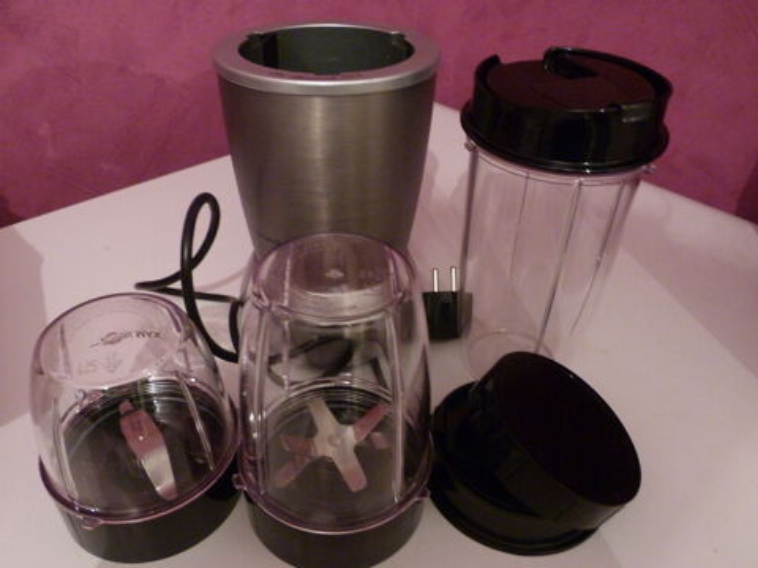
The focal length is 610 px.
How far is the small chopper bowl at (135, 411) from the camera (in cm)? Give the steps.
Opposite edges: (135, 291), (135, 562)
Real span ≈ 12.5 cm
Span in pixels = 562 − 291 = 271 px
Depth = focal length × real span / span in pixels = 610 × 12.5 / 271 = 28.1 cm
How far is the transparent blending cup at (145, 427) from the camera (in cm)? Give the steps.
Opposite edges: (134, 291), (134, 563)
Real span ≈ 12.5 cm
Span in pixels = 563 − 291 = 272 px
Depth = focal length × real span / span in pixels = 610 × 12.5 / 272 = 28.0 cm
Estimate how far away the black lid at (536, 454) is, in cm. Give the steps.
Opposite edges: (431, 469), (641, 469)
Real span ≈ 10.3 cm
Span in pixels = 641 − 431 = 210 px
Depth = focal length × real span / span in pixels = 610 × 10.3 / 210 = 29.9 cm
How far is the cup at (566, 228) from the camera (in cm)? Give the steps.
Opposite edges: (562, 46), (558, 356)
Real span ≈ 17.1 cm
Span in pixels = √((562 − 558)² + (356 − 46)²) = 310 px
Depth = focal length × real span / span in pixels = 610 × 17.1 / 310 = 33.6 cm
